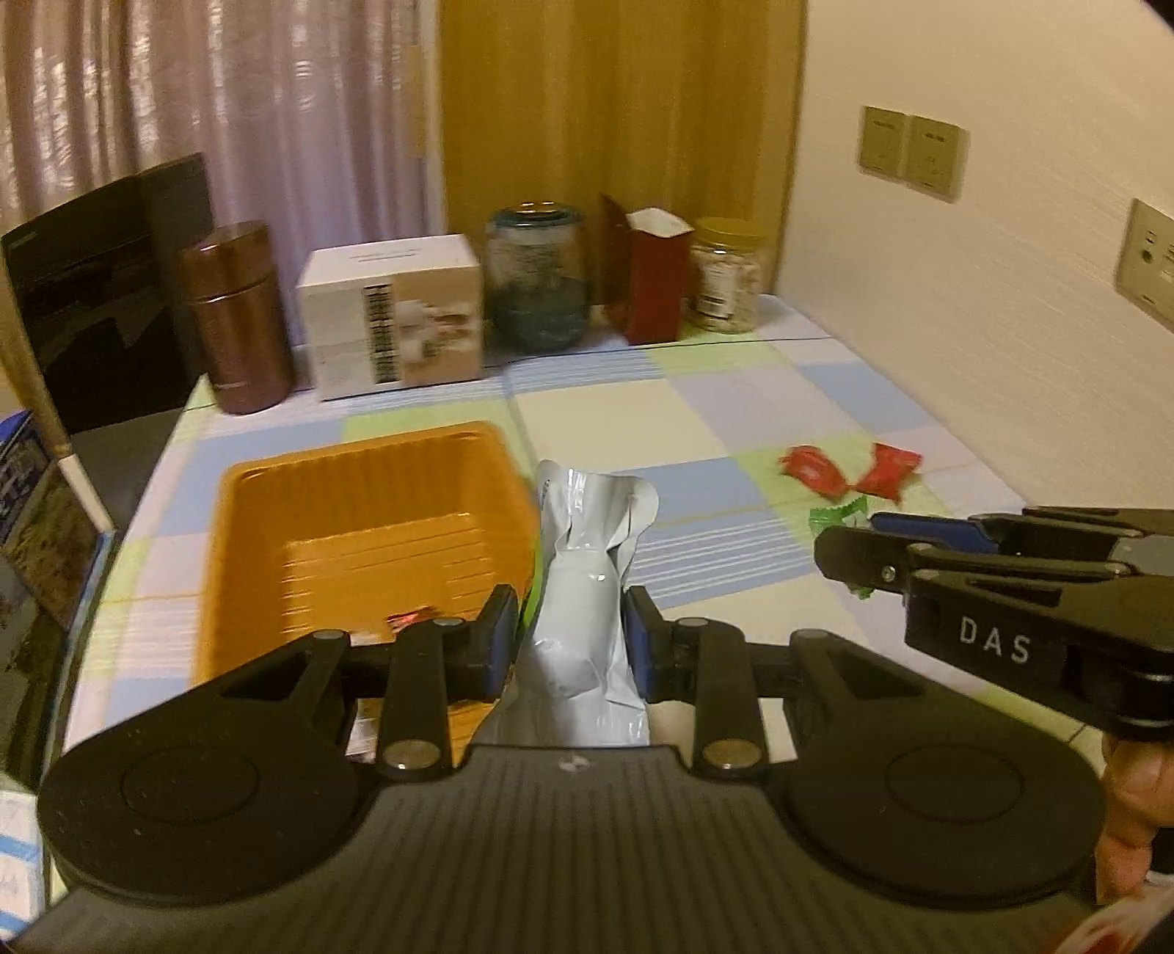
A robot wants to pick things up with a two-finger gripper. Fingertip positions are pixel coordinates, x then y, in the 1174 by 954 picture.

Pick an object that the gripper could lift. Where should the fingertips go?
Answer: [[858, 467], [915, 493]]

